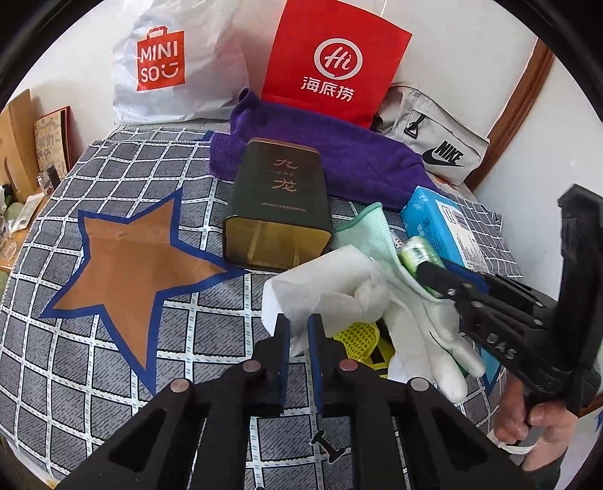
The red bag at x=332, y=64 lies at roughly 28.8 centimeters from the camera.
The picture puts the purple towel at x=339, y=151 at a depth of 35.7 centimeters.
In this image, pixel x=304, y=69 is behind pixel x=267, y=380 by roughly 22.2 centimeters.
Compared with the crumpled white tissue at x=320, y=287, the dark tin at x=279, y=196 is farther from the lens by 2.2 centimeters.
The estimated depth of the brown star at x=128, y=271 from the camera is 15.7 centimeters.
When pixel x=313, y=217 and pixel x=333, y=402 are compared by distance to the camera, the closer is pixel x=333, y=402.
As the crow flies, the red bag at x=332, y=64 to the purple towel at x=339, y=151 is 16.8 centimeters.
The camera sees pixel x=382, y=250 at a depth of 17.8 centimeters.
